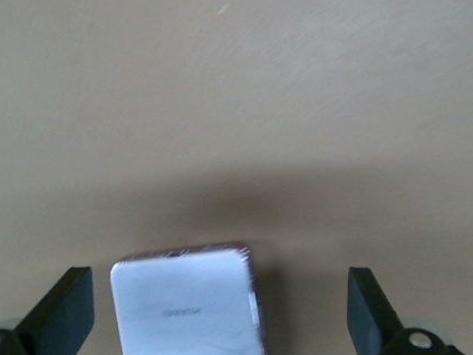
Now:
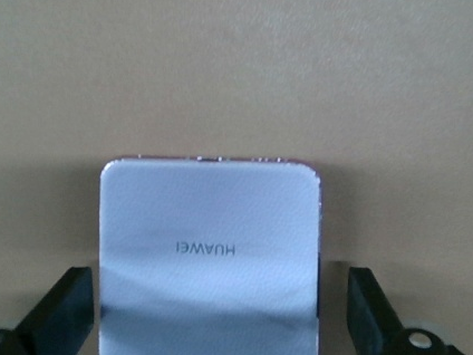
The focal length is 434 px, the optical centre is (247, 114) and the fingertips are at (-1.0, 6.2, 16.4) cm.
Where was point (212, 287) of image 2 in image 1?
[190, 336]
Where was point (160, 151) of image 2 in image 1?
[145, 250]
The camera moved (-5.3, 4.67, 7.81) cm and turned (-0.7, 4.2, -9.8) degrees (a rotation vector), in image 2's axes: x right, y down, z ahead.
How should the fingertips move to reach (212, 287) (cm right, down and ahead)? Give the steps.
Same point in image 1: (190, 336)
Lens distortion: small
Corrected for the turn = (190, 336) rotated by (0.7, -4.2, 9.8) degrees = (121, 317)
Disparity in x = 121 - 212 = -91 px
Pixels from centre = 121 - 247 = -126 px
Depth = (focal length * move right - pixels from centre * move ahead) / disparity = (434 * (-5.3) - (-126) * 7.81) / (-91) = (-2300.2 - (-984.06)) / (-91) = -1316.14 / (-91) = 14.5 cm
Right of the camera = (x - centre x) * depth / focal length = (212 - 247) * 14.5 / 434 = -1.2 cm
Down from the camera = (y - centre y) * depth / focal length = (287 - 114) * 14.5 / 434 = 5.8 cm
From the fingertips = (right, down, depth) - fingertips = (-1.2, 5.8, 14.5) - (-1.0, 6.2, 16.4) = (-0.2, -0.4, -1.9) cm
Between the fingers? yes
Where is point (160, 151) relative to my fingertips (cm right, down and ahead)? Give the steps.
Same point in image 1: (145, 250)
Lens distortion: small
Corrected for the turn = (145, 250) rotated by (0.7, -4.2, 9.8) degrees = (90, 225)
Disparity in y = 225 - 151 = 74 px
Pixels from centre = 225 - 114 = 111 px
Depth = (focal length * move down - pixels from centre * move ahead) / disparity = (434 * 4.67 - 111 * 7.81) / 74 = (2026.78 - 866.91) / 74 = 1159.87 / 74 = 15.7 cm
Right of the camera = (x - centre x) * depth / focal length = (160 - 247) * 15.7 / 434 = -3.1 cm
Down from the camera = (y - centre y) * depth / focal length = (151 - 114) * 15.7 / 434 = 1.3 cm
From the fingertips = (right, down, depth) - fingertips = (-3.1, 1.3, 15.7) - (-1.0, 6.2, 16.4) = (-2.1, -4.9, -0.7) cm
Between the fingers? no
